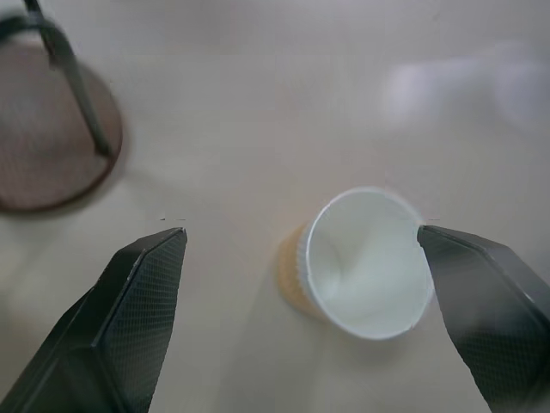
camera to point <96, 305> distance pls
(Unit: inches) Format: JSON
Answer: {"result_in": 2.4}
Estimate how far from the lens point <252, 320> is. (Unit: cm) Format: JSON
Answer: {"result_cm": 22.3}
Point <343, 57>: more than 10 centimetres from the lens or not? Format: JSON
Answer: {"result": true}
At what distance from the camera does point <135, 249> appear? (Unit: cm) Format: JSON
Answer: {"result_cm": 7.7}
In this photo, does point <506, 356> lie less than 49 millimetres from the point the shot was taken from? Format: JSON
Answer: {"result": false}
